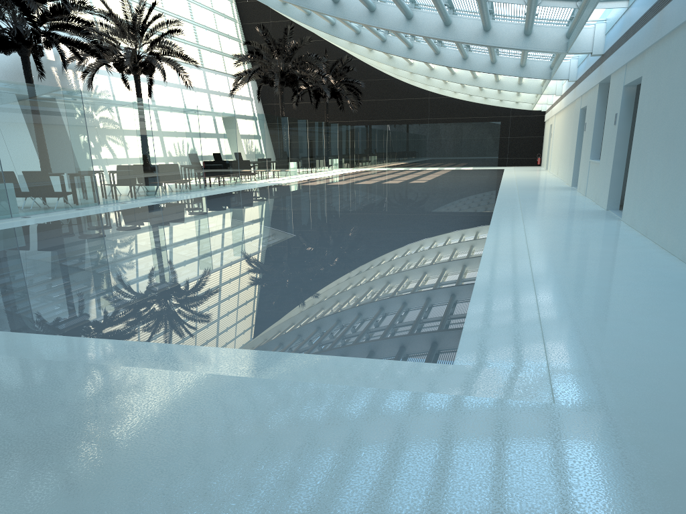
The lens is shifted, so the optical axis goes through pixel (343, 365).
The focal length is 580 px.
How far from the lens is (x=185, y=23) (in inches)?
1255

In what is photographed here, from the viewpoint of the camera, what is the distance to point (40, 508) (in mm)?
2172

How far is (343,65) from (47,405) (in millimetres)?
36879

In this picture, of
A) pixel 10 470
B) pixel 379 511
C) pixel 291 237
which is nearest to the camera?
pixel 379 511

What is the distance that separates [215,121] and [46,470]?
20.1m

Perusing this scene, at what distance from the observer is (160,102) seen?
16.9m

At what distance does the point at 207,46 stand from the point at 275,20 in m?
6.94

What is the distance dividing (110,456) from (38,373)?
1.33 meters

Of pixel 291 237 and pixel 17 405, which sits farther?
pixel 291 237

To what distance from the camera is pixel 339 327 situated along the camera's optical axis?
447 cm

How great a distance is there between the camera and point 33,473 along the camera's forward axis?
2.41 meters

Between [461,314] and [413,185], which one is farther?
[413,185]

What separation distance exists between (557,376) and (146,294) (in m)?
3.95

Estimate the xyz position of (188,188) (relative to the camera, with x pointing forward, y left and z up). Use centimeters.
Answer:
(1880, 497, 571)

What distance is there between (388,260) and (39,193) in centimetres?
953

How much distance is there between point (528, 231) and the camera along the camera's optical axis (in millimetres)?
8946

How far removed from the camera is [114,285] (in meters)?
6.03

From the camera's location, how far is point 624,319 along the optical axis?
14.4 feet

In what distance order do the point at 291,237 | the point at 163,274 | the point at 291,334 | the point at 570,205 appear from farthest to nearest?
the point at 570,205 > the point at 291,237 > the point at 163,274 > the point at 291,334

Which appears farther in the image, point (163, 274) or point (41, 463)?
point (163, 274)

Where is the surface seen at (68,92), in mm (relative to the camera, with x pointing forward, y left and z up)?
(13427, 6307, 6280)

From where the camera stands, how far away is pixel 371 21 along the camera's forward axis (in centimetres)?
1461

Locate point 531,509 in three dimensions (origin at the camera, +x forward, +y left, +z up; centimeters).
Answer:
(212, -68, -52)
